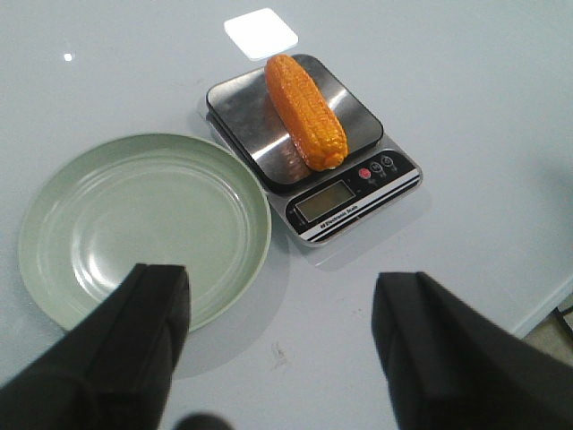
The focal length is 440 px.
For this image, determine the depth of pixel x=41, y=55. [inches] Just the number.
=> 19.7
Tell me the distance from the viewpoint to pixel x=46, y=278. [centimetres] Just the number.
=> 33.6
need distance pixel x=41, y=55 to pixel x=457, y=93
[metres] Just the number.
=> 0.483
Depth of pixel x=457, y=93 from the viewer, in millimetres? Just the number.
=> 529
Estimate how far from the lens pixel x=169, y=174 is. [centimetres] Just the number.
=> 41.3
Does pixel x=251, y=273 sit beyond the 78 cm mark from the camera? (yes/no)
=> no
